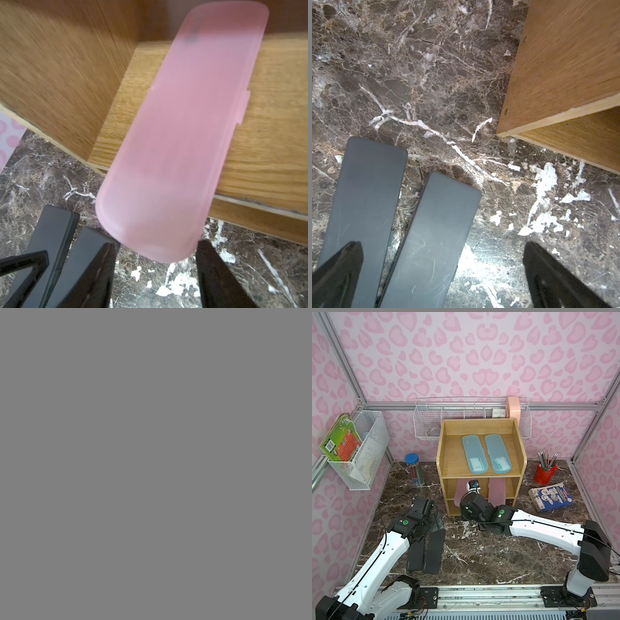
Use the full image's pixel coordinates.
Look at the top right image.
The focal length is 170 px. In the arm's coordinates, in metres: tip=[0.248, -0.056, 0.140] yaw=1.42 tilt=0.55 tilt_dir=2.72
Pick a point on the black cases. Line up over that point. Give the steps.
Black cases: pixel (364, 200)
Where the gripper would land: (427, 206)
Offset right in the picture ≈ -0.069 m
Offset up in the picture ≈ 0.009 m
Picture right, in the arm's axes = (cos(yaw), sin(yaw)) = (cos(1.42), sin(1.42)) = (0.150, 0.989)
Picture up, in the arm's axes = (-sin(yaw), cos(yaw)) = (-0.989, 0.150)
Move = offset right × picture right + offset up × picture up = -0.069 × (0.150, 0.989) + 0.009 × (-0.989, 0.150) = (-0.019, -0.067) m
Goal = tip + move = (0.248, -0.056) + (-0.019, -0.067) = (0.229, -0.123) m
Length of the move = √((-0.019)² + (-0.067)²) = 0.070 m
Lined up already (within 0.02 m)? 0.070 ≥ 0.02, so no
